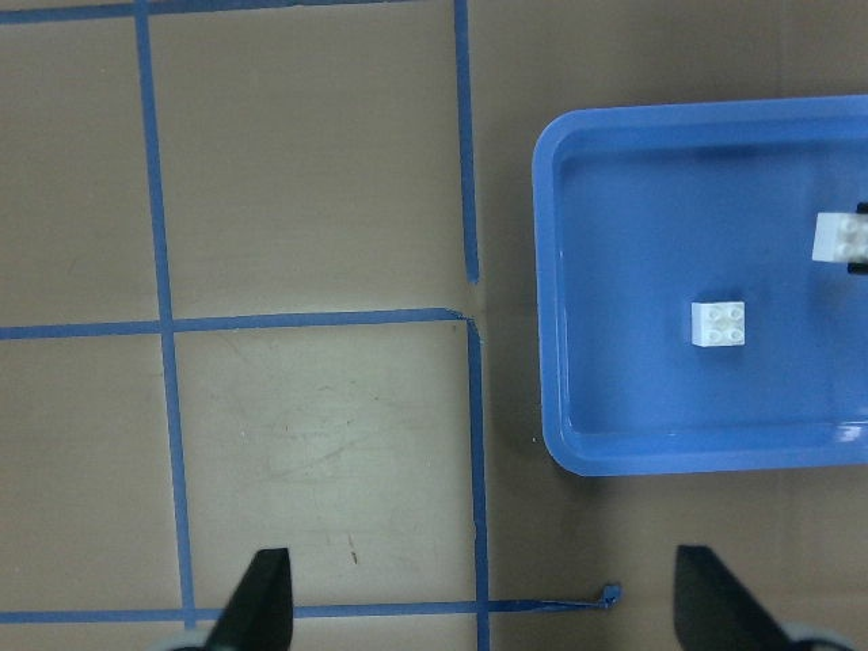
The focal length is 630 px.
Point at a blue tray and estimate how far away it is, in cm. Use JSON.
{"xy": [673, 206], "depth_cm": 47.7}
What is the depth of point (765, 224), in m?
0.48
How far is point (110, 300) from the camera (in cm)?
49.5
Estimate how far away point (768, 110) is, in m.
0.44
